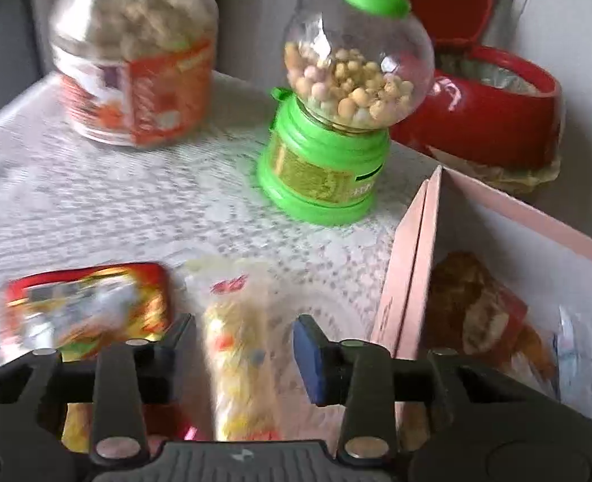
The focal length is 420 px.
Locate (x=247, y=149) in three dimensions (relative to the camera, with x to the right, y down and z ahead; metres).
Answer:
(-0.035, -0.068, 0.308)

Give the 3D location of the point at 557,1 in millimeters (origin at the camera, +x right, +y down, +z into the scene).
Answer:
(477, -403, 550)

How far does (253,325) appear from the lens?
0.646 feet

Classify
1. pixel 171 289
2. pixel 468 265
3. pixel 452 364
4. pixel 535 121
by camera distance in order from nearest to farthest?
pixel 452 364
pixel 171 289
pixel 468 265
pixel 535 121

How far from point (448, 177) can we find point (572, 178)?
721 mm

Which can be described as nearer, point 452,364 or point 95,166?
point 452,364

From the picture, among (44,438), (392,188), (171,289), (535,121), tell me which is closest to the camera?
(44,438)

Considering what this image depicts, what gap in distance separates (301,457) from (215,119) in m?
0.303

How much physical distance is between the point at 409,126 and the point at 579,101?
0.453 m

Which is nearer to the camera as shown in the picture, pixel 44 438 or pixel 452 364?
pixel 44 438

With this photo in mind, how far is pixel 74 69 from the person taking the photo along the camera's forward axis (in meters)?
0.235

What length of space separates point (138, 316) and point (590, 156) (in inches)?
34.57

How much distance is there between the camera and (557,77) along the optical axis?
0.641 meters

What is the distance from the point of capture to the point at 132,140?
0.276 m

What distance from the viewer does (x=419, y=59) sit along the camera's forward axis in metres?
0.219

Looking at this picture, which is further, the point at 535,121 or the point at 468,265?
the point at 535,121

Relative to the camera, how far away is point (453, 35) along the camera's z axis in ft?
1.856

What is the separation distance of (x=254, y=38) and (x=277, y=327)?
55.8cm

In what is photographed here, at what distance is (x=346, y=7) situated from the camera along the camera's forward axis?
0.209 m

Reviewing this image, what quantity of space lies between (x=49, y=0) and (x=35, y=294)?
47.9cm

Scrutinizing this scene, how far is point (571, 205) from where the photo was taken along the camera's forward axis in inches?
31.36

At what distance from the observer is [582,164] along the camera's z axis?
0.724 metres

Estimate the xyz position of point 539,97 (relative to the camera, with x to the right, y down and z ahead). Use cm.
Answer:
(30.5, -16.8, 43.7)
